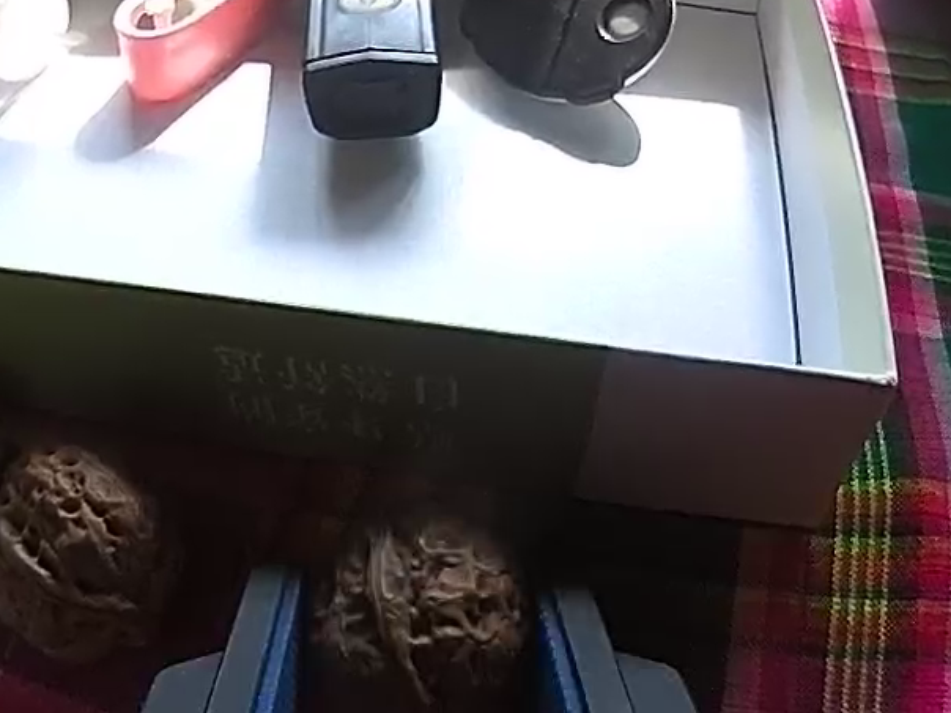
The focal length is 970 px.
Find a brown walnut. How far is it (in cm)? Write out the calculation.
Position in the image: (421, 624)
Edges: (313, 599), (527, 634)
Span in the image = sqrt((527 - 313)^2 + (634 - 599)^2) = 217 px
Actual span ≈ 2.5 cm
Distance from the camera = focal length * actual span / span in the image = 970 * 2.5 / 217 = 11.2 cm
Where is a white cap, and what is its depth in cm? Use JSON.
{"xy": [13, 16], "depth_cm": 20.7}
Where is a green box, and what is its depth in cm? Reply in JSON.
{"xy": [98, 309], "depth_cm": 12.9}
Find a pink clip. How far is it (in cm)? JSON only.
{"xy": [191, 33], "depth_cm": 20.3}
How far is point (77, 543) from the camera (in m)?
0.113
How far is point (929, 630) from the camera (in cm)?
12.4
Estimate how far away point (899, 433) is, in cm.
14.6
